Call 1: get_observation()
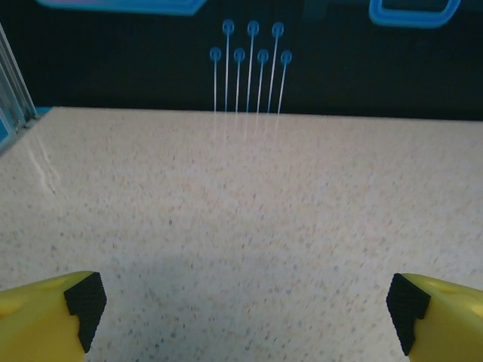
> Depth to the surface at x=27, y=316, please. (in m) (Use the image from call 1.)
about 0.066 meters
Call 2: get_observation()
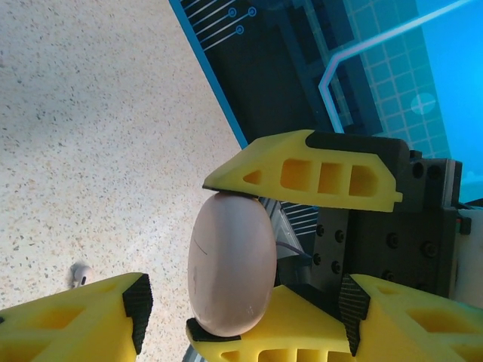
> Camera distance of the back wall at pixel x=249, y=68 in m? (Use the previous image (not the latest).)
about 0.468 meters
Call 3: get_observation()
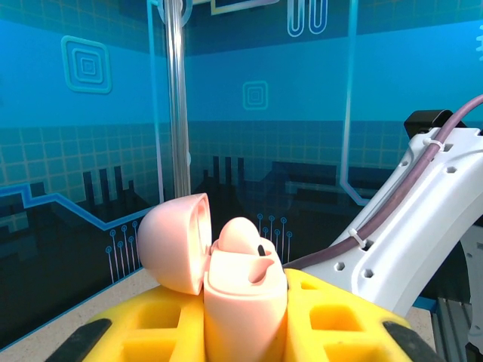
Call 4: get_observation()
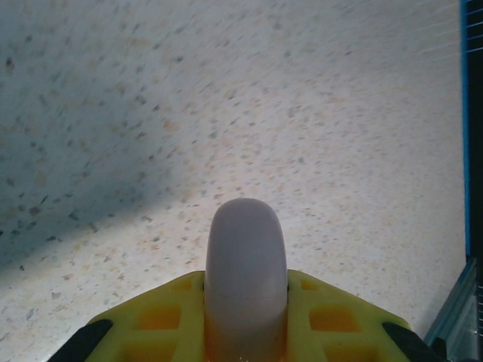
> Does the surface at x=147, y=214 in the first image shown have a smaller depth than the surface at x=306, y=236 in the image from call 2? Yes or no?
yes
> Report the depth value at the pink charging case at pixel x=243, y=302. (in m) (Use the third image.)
about 0.061 meters
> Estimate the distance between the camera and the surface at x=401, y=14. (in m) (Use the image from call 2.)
about 0.530 meters
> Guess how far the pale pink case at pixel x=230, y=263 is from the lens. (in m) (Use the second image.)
about 0.085 meters
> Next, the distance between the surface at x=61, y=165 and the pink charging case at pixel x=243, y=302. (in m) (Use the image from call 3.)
about 0.693 meters
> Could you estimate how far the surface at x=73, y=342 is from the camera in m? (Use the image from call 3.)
about 0.054 meters
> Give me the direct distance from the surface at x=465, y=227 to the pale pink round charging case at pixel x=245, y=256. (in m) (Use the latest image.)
about 0.590 meters
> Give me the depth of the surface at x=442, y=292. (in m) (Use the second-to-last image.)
about 0.668 meters
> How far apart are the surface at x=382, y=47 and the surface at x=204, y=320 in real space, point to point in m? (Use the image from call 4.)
about 0.287 meters
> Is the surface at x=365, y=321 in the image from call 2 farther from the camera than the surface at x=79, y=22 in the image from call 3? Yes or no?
no
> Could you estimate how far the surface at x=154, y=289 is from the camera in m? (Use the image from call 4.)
about 0.074 meters
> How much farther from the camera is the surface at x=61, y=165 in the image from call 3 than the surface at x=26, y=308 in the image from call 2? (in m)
0.562 meters
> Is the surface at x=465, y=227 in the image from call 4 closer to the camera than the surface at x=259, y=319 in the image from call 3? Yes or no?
no
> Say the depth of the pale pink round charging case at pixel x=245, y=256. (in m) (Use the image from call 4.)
about 0.065 meters
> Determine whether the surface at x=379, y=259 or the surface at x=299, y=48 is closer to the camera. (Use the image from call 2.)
the surface at x=379, y=259
